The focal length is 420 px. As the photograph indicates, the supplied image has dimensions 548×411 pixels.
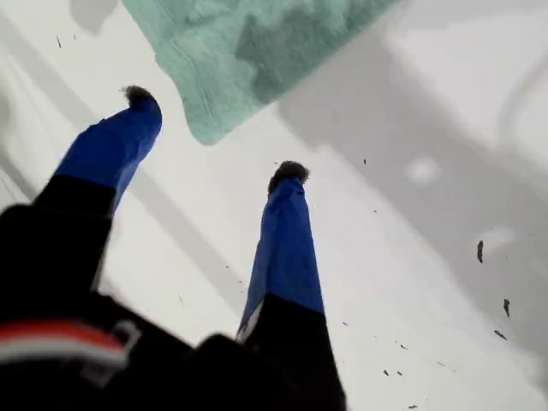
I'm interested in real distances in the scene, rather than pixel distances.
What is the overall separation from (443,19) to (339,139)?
0.064 m

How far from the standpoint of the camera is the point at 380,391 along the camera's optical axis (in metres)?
0.270

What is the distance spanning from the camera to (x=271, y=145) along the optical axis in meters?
0.216

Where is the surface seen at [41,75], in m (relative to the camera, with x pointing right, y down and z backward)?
(-0.152, -0.086, -0.279)

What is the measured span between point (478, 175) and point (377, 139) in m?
0.044

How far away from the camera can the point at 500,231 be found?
0.182 m

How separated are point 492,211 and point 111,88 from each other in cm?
21.4

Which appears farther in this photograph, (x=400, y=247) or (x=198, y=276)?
(x=198, y=276)

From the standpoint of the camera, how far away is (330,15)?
172 millimetres

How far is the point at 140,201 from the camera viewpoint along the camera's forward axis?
11.50 inches

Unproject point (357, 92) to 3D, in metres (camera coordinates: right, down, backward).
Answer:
(0.037, -0.049, -0.182)

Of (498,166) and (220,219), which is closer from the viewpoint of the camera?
(498,166)

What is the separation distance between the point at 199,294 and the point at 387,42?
8.67 inches

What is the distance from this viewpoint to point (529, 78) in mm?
150

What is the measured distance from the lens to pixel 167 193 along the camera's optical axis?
27.4 cm

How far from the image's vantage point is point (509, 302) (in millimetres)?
198

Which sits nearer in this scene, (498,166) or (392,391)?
(498,166)

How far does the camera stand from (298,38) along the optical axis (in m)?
0.183

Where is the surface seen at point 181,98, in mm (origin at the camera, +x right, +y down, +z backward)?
(-49, -59, -230)

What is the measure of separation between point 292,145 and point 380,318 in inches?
4.39

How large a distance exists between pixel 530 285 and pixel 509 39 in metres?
0.107
